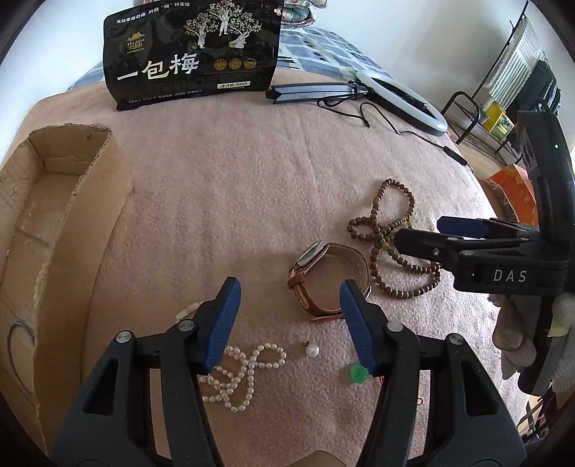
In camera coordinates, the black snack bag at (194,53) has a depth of 197 millimeters.
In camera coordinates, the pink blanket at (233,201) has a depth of 178 millimeters.
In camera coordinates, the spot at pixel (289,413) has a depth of 107 millimeters.
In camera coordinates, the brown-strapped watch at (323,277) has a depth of 163 millimeters.
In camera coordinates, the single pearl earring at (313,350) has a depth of 129 millimeters.
